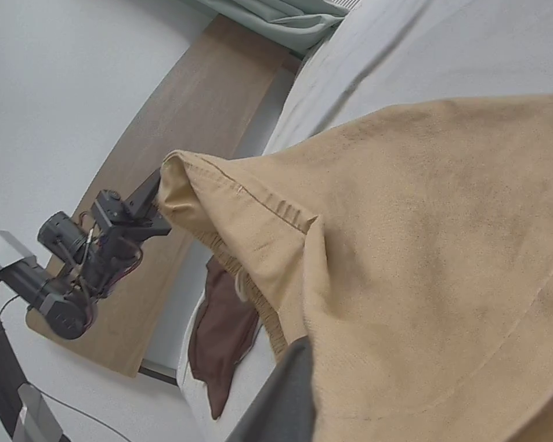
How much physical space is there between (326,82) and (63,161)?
0.932 meters

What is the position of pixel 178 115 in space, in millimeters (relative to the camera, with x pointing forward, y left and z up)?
(1091, 383, 394)

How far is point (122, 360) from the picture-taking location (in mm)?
877

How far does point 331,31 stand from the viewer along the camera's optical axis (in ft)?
3.602

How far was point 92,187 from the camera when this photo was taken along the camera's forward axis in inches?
37.20

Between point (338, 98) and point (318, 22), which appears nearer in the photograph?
point (338, 98)

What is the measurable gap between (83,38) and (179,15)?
1.495 feet

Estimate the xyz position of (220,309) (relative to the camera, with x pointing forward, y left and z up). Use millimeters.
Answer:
(584, 111, -172)

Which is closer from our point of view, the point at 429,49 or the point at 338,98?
the point at 429,49

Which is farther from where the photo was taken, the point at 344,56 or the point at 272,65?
the point at 272,65

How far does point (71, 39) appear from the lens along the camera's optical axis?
39.29 inches

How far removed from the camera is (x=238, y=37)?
124.1 centimetres

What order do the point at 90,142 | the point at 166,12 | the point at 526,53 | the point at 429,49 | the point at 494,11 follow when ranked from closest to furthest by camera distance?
the point at 526,53 → the point at 494,11 → the point at 429,49 → the point at 90,142 → the point at 166,12

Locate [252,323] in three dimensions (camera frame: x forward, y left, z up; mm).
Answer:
(502, 42, -173)

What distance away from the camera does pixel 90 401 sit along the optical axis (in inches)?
32.57

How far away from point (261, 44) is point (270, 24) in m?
0.165

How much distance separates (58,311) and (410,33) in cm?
72.4

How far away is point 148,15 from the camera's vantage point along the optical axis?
1.147m

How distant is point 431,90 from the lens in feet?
1.089

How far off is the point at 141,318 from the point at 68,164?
0.577 m

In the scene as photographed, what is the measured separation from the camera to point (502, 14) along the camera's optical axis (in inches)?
9.67

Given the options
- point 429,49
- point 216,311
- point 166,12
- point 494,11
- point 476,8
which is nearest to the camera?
point 494,11

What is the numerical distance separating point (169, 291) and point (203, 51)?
0.972 meters
